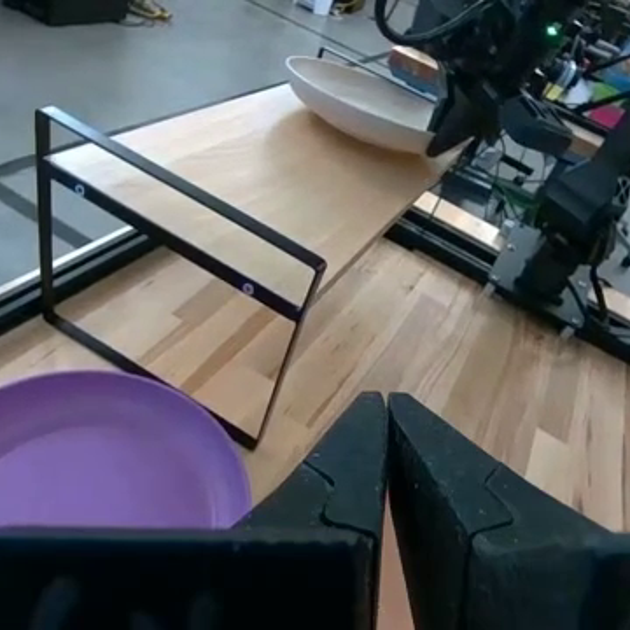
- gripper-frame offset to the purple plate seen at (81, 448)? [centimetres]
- left 18.2 cm, then down 15.3 cm, then forward 22.5 cm
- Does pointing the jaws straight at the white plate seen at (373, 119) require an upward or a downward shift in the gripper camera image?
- up
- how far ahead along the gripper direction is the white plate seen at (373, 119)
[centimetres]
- 40.8 cm
